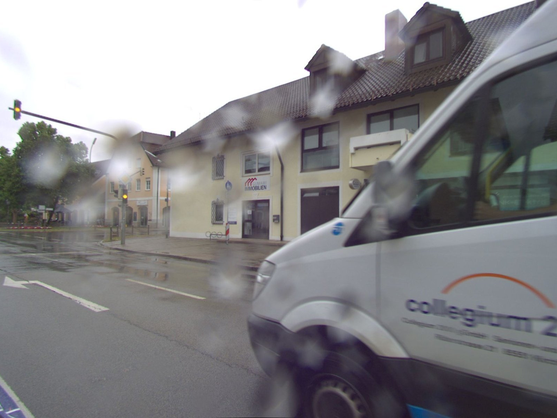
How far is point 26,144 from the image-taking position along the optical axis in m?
40.6

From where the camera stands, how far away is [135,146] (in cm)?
4729

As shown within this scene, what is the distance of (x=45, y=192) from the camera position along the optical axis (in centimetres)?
4131

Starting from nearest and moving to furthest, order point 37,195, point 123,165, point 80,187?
point 37,195, point 80,187, point 123,165

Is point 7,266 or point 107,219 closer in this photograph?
point 7,266

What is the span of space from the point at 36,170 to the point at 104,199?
1497 cm

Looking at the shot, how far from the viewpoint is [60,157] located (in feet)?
138

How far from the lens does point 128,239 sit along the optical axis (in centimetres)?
2476

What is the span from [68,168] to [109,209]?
9.86 meters

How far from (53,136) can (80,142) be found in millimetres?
3292

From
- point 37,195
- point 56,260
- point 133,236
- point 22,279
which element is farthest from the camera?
point 37,195

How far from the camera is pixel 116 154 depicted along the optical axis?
5018 centimetres

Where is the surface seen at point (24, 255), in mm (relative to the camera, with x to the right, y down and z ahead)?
(-9719, 1738, 12908)

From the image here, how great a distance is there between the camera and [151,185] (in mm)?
44942

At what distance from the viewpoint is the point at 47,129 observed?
143ft

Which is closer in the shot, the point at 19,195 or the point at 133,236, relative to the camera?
the point at 133,236

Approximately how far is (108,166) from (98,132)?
35.9 metres

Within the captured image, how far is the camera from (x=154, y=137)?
1985 inches

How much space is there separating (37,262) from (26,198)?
38.2 m

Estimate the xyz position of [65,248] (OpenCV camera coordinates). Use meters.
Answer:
(-10.27, 1.87, 16.32)

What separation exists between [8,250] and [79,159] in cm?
3711

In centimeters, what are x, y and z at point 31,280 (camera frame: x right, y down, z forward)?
(-561, 158, 766)

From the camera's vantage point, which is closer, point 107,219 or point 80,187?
point 80,187
